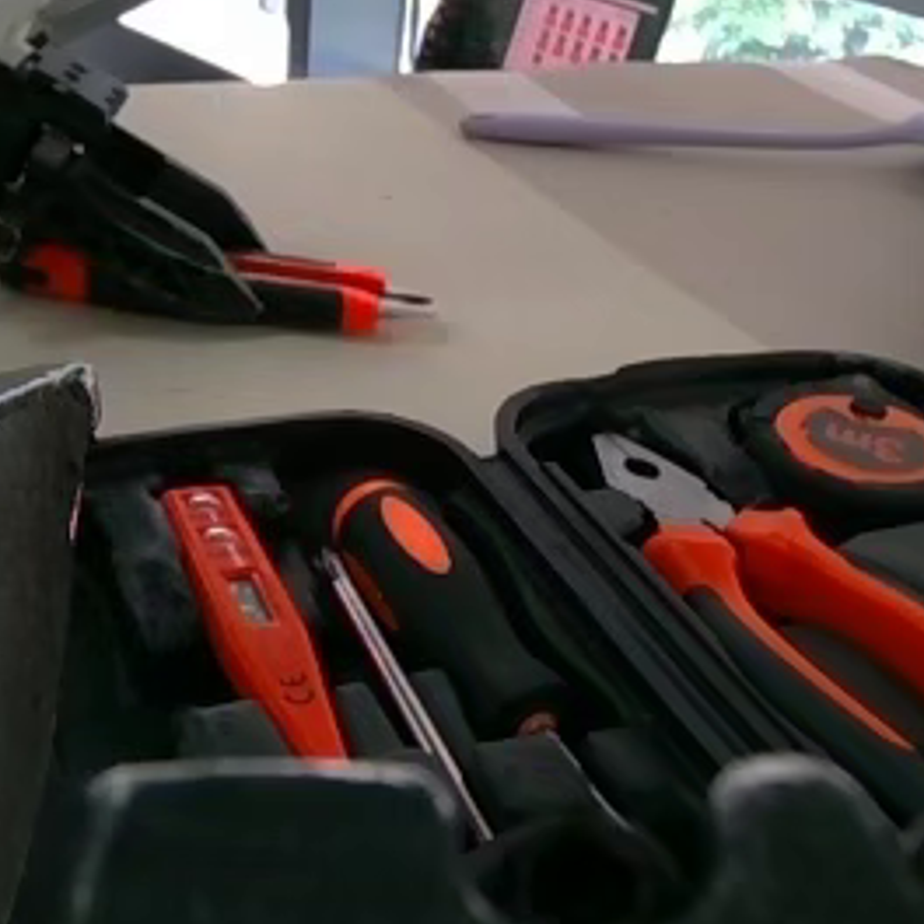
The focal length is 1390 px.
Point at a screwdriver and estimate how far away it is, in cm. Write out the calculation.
Pixel: (414, 568)
Endpoints: (401, 644), (486, 583)
Size in the image = sqrt((486 - 401)^2 + (644 - 583)^2) = 105 px
True size: about 2.2 cm
Distance from the camera = focal length * true size / size in the image = 1390 * 2.2 / 105 = 29.1 cm
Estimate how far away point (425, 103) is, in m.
0.72
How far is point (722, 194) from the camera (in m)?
0.62
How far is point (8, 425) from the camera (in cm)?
8.5
